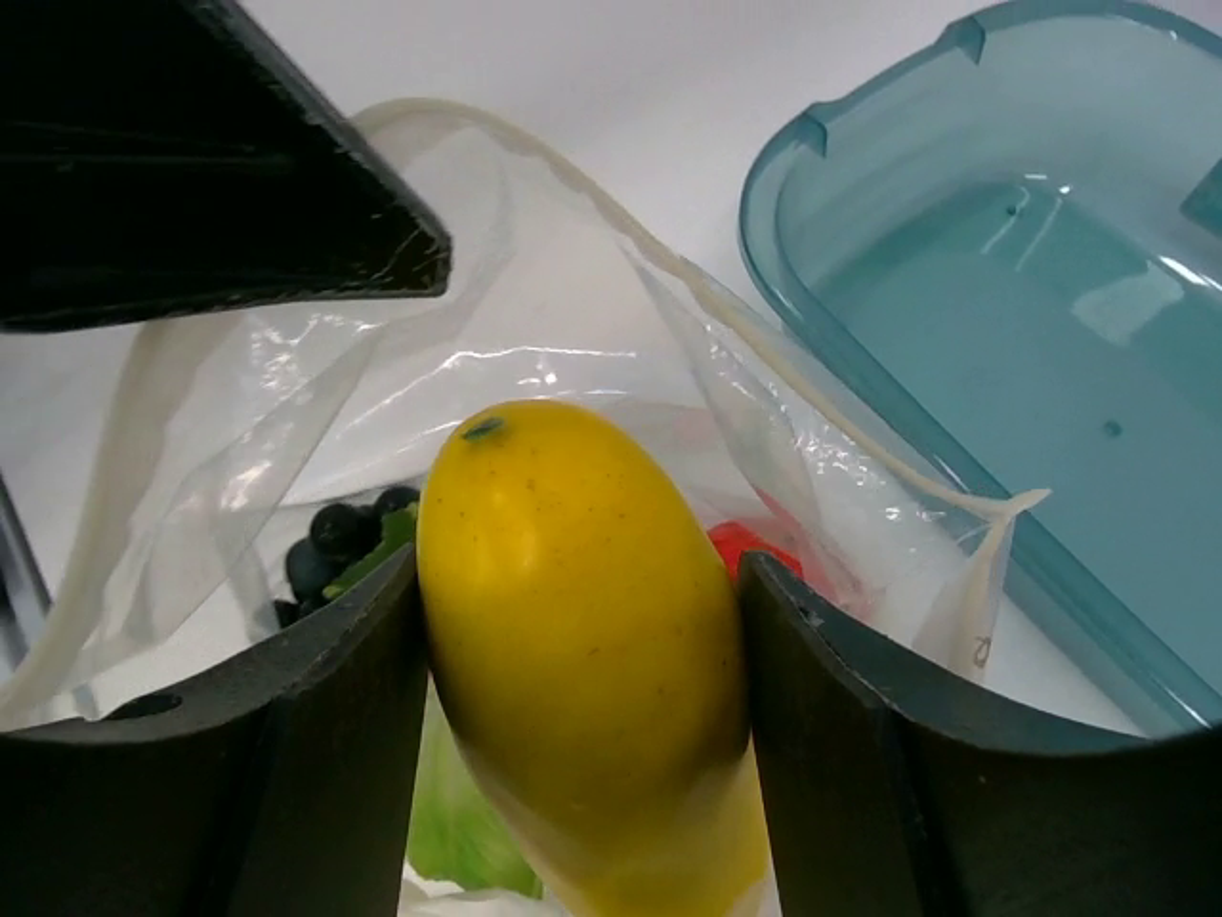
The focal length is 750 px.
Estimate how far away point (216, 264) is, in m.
0.122
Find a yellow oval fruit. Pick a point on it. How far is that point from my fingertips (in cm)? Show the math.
Where the fingertips would meet: pixel (592, 566), depth ≈ 14.9 cm
Yellow oval fruit: pixel (583, 650), depth ≈ 10.5 cm
Ahead = object depth - fingertip depth = 10.5 - 14.9 = -4.4 cm
Right of the fingertips ≈ 0.0 cm
Down from the fingertips ≈ 0.6 cm
Straight-line distance = √(ahead² + right² + down²) = √((-4.4)² + 0.0² + 0.6²) = 4.4 cm
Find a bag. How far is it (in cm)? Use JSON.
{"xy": [382, 440], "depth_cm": 36.6}
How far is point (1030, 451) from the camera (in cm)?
34.6
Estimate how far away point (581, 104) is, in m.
0.454
